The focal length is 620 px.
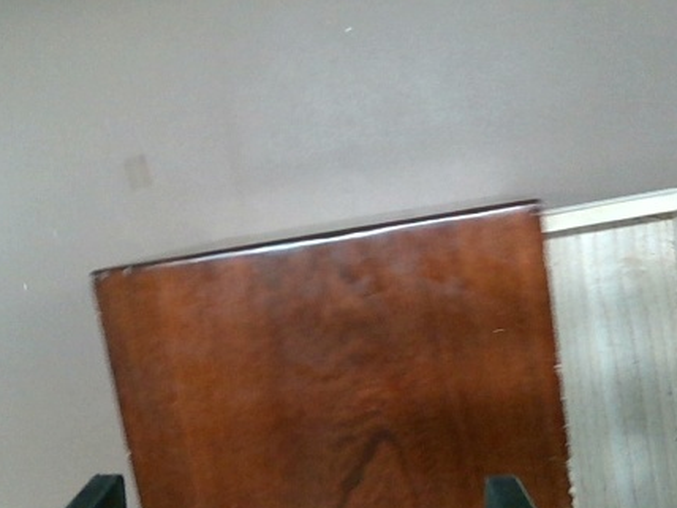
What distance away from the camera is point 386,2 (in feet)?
1.708

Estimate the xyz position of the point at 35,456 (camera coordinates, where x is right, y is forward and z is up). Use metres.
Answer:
(-0.314, 0.612, -0.210)

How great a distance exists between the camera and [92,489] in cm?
13.8

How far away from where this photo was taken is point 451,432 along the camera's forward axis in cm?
33.5

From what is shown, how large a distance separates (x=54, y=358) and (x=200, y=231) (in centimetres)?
20.3

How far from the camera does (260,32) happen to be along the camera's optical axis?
21.18 inches

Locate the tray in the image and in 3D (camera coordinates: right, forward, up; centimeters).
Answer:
(646, 374), at (19.9, 39.9, -7.8)

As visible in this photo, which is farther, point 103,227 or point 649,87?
point 103,227

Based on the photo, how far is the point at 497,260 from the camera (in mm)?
323

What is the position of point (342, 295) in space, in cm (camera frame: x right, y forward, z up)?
(0.2, 33.6, -2.3)

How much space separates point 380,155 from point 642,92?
0.700 ft

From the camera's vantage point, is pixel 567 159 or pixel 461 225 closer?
pixel 461 225

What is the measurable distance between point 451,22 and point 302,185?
18.2 cm

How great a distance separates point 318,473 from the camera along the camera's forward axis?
348 millimetres

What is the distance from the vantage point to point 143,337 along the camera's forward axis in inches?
13.98

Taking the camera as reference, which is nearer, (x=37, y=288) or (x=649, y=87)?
(x=649, y=87)

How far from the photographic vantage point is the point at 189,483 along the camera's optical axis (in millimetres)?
360

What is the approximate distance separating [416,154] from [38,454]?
1.585 feet
